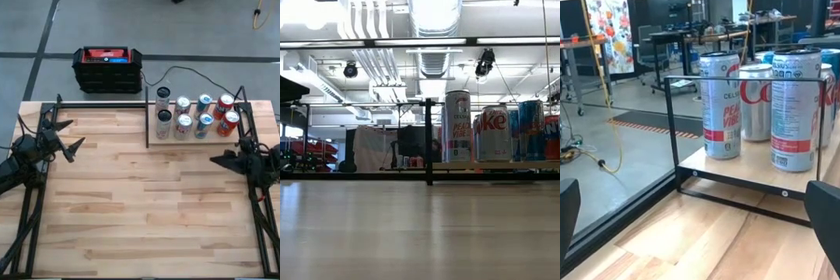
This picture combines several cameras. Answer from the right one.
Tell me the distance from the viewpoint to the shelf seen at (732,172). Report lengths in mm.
Around 431mm.
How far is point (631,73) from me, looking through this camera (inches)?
Around 187.1in.
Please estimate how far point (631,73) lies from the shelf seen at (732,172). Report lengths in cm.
Around 460.7cm.
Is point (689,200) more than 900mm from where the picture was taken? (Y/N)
N.
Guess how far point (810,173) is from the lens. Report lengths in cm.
Around 41.2cm.
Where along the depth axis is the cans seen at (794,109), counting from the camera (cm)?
Around 39.6cm.
